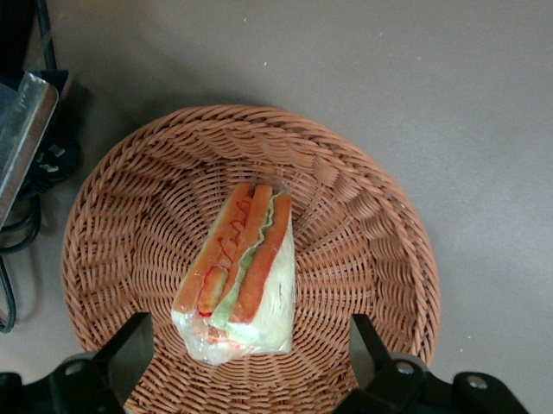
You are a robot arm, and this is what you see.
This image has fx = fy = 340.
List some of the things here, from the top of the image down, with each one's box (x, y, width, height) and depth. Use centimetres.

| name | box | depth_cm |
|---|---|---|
| brown wicker basket | [62, 105, 378, 309] | 29.8 |
| wrapped sandwich | [172, 183, 123, 182] | 17.2 |

